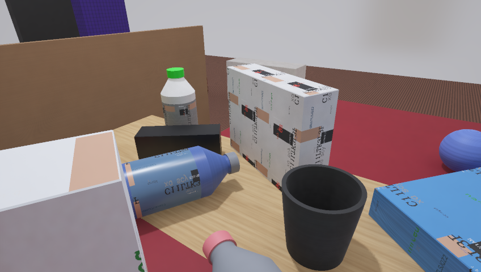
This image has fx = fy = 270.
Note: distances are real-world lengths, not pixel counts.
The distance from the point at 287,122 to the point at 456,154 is 10.4 inches.
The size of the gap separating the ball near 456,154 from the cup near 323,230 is 8.9 inches.
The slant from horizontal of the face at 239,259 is 27°.
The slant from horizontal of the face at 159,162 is 14°.
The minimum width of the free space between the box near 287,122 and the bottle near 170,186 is 1.7 inches.
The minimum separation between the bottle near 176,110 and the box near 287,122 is 2.8 inches.
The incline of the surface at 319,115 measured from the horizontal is 90°.
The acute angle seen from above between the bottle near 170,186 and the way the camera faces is 64°.
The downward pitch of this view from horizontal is 26°.
